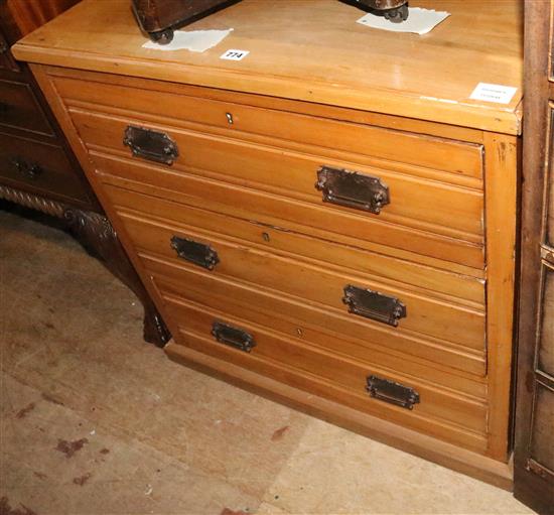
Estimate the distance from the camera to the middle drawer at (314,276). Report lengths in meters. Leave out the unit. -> 2.01
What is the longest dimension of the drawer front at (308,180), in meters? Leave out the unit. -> 0.72
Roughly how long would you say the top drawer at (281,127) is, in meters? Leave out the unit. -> 0.73
